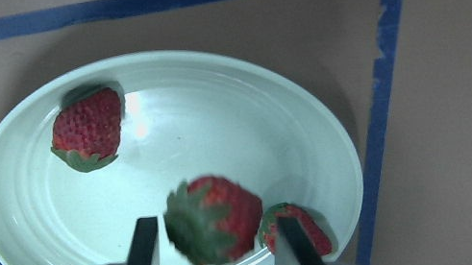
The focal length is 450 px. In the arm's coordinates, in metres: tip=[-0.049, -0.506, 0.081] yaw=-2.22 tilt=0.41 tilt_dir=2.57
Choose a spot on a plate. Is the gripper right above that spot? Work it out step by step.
Plate: at (205, 113)
Going straight down, the gripper lands at: (206, 122)
Offset right in the picture ≈ -0.001 m
Offset up in the picture ≈ 0.006 m
Picture right, in the arm's axes = (cos(yaw), sin(yaw)) = (cos(-2.22), sin(-2.22)) = (-0.605, -0.797)
Picture up, in the arm's axes = (-sin(yaw), cos(yaw)) = (0.797, -0.605)
Move = offset right × picture right + offset up × picture up = -0.001 × (-0.605, -0.797) + 0.006 × (0.797, -0.605) = (0.005, -0.003) m
New position = tip + move = (-0.049, -0.506) + (0.005, -0.003) = (-0.044, -0.509) m
Distance to move = √(0.005² + (-0.003)²) = 0.006 m
Lined up (within 0.02 m)? 0.006 < 0.02, so yes
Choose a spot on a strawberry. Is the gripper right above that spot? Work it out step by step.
Strawberry: at (211, 217)
Going straight down, the gripper lands at: (206, 122)
Offset right in the picture ≈ -0.003 m
Offset up in the picture ≈ 0.018 m (as if seen from straight overhead; perspective puts the point's pixel below the landing spot)
Picture right, in the arm's axes = (cos(yaw), sin(yaw)) = (cos(-2.22), sin(-2.22)) = (-0.605, -0.797)
Picture up, in the arm's axes = (-sin(yaw), cos(yaw)) = (0.797, -0.605)
Move = offset right × picture right + offset up × picture up = -0.003 × (-0.605, -0.797) + 0.018 × (0.797, -0.605) = (0.016, -0.008) m
New position = tip + move = (-0.049, -0.506) + (0.016, -0.008) = (-0.033, -0.514) m
Distance to move = √(0.016² + (-0.008)²) = 0.018 m
Lined up (within 0.02 m)? 0.018 < 0.02, so yes
